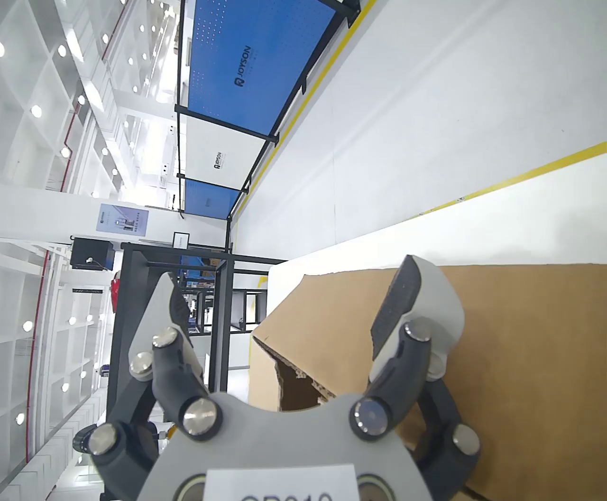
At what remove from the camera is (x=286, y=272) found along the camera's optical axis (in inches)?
26.43

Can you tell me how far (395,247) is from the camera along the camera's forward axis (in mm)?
310

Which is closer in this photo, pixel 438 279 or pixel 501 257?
pixel 438 279

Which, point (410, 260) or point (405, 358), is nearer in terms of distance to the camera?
point (405, 358)

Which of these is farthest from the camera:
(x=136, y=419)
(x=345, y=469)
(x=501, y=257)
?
(x=501, y=257)

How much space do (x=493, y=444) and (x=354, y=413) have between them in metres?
0.088

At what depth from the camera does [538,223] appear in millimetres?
170

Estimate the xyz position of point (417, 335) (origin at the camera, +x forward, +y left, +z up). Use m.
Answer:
(0.071, -0.038, -0.027)

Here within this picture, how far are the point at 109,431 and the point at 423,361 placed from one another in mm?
93

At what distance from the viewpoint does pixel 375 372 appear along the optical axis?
0.078 metres

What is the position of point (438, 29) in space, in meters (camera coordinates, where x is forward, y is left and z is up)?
(0.995, -0.685, 1.059)

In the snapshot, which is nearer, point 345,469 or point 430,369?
point 345,469

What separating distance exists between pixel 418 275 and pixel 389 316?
0.063 ft

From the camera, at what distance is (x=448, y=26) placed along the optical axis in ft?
3.109

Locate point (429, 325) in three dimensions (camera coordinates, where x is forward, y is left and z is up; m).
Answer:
(0.075, -0.044, -0.025)

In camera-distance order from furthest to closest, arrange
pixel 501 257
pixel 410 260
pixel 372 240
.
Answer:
pixel 372 240
pixel 501 257
pixel 410 260

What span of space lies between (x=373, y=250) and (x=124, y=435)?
0.341 metres

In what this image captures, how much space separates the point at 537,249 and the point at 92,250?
3.548 meters

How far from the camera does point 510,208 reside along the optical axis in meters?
0.189

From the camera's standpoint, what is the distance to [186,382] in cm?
6.4

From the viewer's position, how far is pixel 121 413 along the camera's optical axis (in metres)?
0.068

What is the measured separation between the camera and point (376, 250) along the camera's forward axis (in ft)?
1.139
